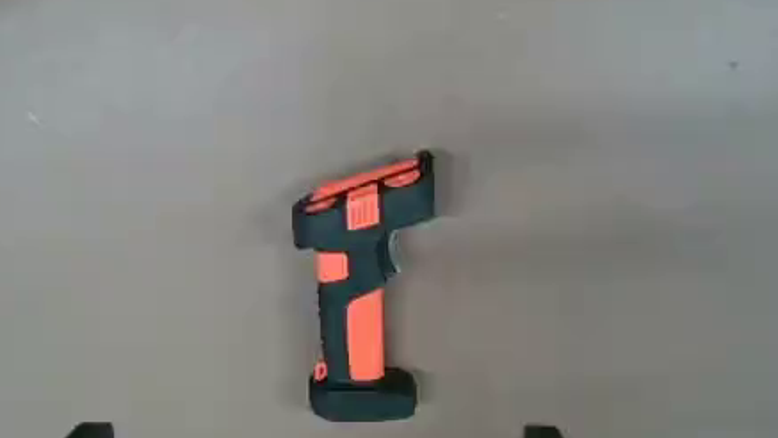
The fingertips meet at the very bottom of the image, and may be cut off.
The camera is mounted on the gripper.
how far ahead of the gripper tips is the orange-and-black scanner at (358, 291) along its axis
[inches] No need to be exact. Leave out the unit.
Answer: 13
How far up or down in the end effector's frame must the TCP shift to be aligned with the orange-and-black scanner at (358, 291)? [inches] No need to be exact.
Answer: down: 2
